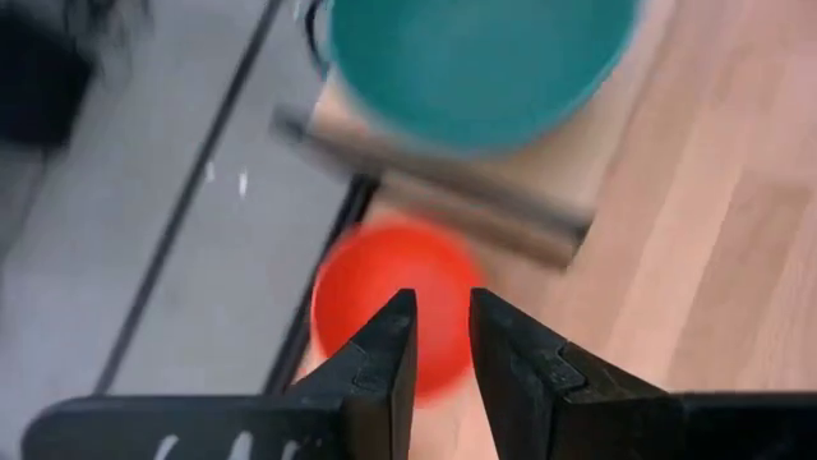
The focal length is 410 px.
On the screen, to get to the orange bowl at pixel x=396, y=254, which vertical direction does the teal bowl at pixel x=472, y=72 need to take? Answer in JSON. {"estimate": "down"}
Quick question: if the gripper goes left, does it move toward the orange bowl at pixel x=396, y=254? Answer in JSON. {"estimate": true}
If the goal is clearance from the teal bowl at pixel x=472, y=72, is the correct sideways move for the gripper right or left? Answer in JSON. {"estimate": "left"}
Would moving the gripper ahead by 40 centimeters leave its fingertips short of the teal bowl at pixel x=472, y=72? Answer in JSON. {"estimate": false}
